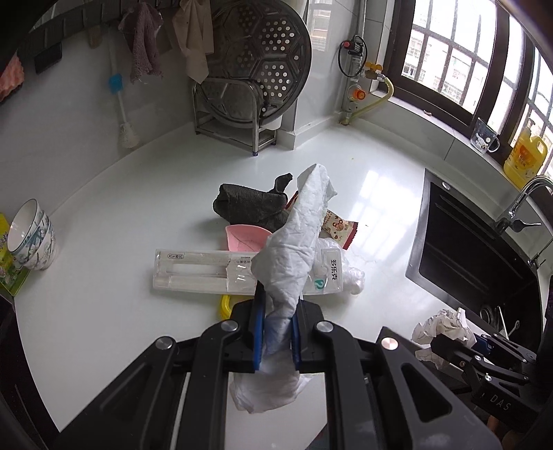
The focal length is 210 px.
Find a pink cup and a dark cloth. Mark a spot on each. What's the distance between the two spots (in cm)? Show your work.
Pink cup: pixel (243, 237), depth ≈ 29.9 cm
Dark cloth: pixel (249, 206), depth ≈ 28.6 cm
Offset across the image ≈ 4.4 cm
Depth offset = 29.9 - 28.6 = 1.3 cm
Straight-line distance = √(offset across the image² + depth offset²) = √(4.4² + 1.3²) = 4.6 cm
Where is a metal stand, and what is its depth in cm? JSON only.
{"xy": [249, 87], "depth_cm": 33.3}
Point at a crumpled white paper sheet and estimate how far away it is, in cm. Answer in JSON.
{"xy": [293, 249], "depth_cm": 10.0}
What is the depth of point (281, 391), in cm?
7.9
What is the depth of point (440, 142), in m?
0.478
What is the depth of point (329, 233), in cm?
30.0
